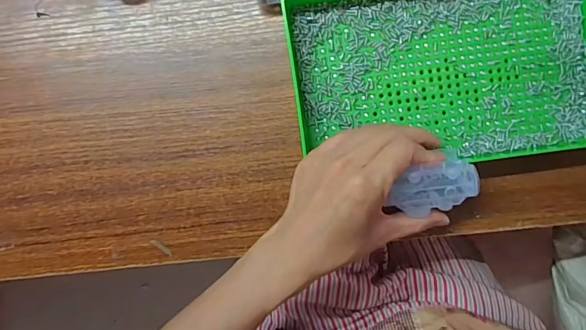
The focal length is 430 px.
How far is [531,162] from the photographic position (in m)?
0.34

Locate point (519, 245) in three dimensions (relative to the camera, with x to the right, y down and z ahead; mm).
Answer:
(397, 140, 712)

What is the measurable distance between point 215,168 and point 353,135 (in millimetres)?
128

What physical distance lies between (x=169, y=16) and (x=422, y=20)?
0.21 m

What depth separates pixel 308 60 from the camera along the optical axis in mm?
348

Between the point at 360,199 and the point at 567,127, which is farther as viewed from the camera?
the point at 567,127

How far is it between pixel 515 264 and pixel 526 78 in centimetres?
50.3

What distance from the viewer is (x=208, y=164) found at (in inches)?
14.67

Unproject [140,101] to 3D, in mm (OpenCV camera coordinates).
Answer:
(-127, -54, 376)

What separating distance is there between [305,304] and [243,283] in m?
0.15

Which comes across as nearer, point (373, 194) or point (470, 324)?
point (373, 194)

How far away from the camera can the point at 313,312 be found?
44.1 cm

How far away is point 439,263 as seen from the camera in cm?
45.6

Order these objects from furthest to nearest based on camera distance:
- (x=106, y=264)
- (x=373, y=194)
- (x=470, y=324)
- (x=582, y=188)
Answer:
1. (x=470, y=324)
2. (x=106, y=264)
3. (x=582, y=188)
4. (x=373, y=194)

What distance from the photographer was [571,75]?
12.80 inches

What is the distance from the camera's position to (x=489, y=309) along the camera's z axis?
0.44 m

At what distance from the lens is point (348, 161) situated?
0.29 meters

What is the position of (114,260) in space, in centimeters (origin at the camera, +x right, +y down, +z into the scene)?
(-15.0, 8.1, 38.3)

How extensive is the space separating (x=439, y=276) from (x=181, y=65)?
0.33 meters

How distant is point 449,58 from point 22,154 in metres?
0.37

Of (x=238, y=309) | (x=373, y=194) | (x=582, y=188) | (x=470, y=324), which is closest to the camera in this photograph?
(x=373, y=194)

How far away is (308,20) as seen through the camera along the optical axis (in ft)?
1.13
